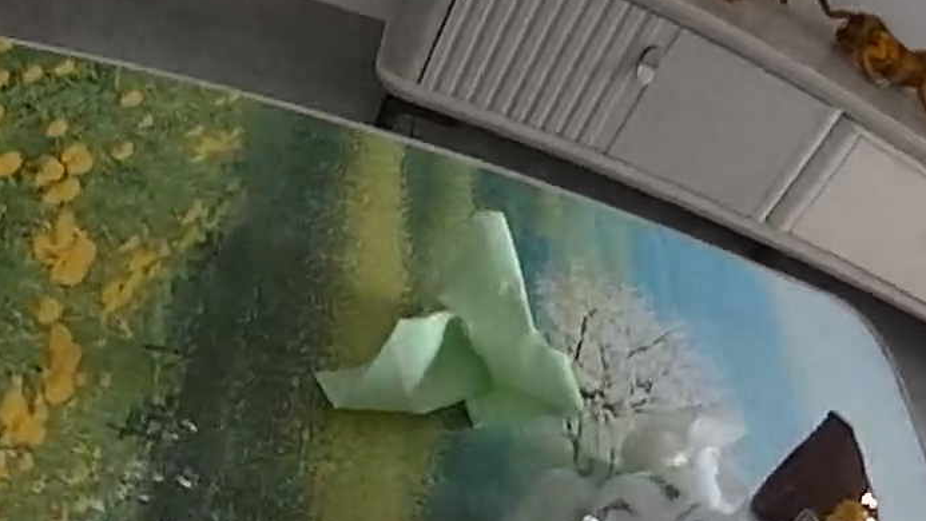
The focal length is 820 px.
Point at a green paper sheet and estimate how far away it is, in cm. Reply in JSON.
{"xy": [479, 352], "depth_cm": 24.8}
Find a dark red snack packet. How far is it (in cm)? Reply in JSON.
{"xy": [813, 502], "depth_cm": 24.8}
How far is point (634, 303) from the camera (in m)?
0.35
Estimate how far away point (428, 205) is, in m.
0.34
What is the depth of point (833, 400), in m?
0.35
